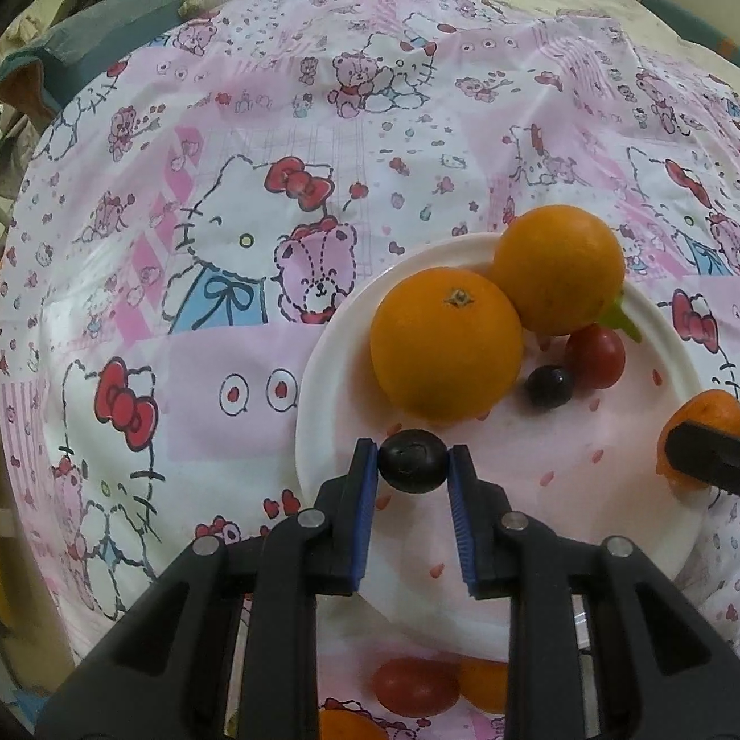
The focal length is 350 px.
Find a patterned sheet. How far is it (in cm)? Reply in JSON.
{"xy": [266, 155], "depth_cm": 19.1}
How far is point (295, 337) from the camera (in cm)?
15.4
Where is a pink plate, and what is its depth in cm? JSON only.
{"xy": [576, 466], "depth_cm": 14.9}
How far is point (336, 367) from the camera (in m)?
0.143
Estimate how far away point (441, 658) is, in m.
0.114
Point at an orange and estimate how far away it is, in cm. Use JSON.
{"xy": [447, 348], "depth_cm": 11.9}
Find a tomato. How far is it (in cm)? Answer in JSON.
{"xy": [595, 353], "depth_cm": 15.0}
